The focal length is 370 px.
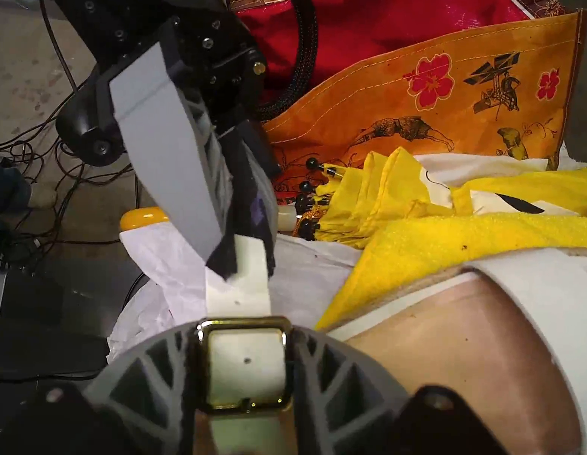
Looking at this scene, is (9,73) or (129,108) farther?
(9,73)

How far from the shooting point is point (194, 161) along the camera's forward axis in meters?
0.12

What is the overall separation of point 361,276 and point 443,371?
5.8 cm

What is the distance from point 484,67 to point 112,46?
25.2 cm

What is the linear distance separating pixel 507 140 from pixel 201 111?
0.28 metres

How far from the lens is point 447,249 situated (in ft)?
0.65

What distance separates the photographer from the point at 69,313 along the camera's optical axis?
1010 mm

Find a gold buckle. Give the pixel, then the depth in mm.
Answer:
(243, 369), 105 mm

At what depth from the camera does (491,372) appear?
142 mm

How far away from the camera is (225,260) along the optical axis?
11.5 centimetres

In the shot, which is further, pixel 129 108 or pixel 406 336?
pixel 406 336

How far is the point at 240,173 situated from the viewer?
0.15m

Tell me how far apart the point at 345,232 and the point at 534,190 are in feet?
0.52

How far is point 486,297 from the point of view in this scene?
147 mm

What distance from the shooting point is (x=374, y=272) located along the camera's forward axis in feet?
0.61

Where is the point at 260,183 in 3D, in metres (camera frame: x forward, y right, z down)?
(0.148, -0.013, -0.018)

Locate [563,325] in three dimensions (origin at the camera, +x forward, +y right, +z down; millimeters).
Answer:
(115, 89, 32)

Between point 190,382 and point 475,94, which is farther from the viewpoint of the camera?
point 475,94
